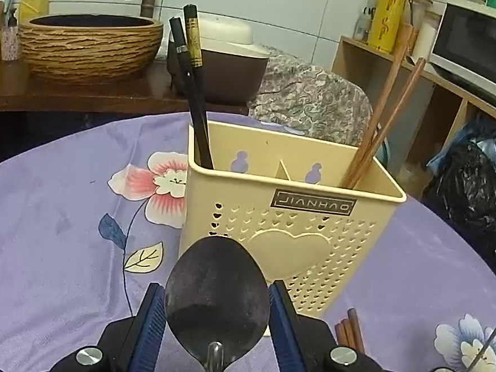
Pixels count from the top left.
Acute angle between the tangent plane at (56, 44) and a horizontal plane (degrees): 83 degrees
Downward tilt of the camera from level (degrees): 31 degrees
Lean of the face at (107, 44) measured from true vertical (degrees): 4 degrees
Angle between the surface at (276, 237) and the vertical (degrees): 0 degrees
